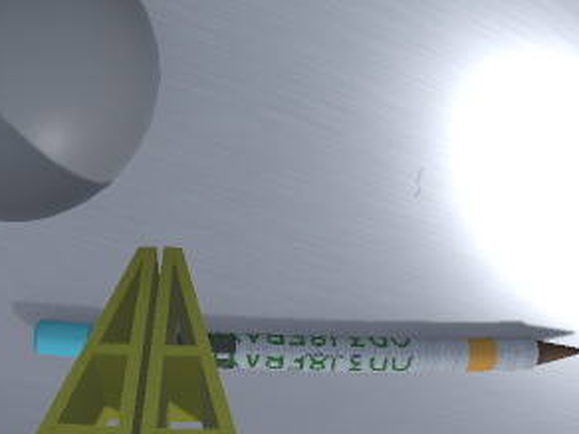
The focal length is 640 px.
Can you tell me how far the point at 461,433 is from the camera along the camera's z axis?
7.41 inches

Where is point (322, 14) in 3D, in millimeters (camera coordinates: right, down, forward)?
(6, -34, 105)

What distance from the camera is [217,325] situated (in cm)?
15.0

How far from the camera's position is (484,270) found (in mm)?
144

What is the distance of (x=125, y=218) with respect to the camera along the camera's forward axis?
0.423 ft

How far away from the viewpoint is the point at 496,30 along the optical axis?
0.355ft

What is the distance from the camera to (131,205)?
127mm

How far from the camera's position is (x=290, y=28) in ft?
0.347

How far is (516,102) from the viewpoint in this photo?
4.62 inches

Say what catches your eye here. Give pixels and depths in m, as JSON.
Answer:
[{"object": "pen", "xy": [340, 351], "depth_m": 0.149}, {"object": "ball", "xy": [12, 74], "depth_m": 0.065}]
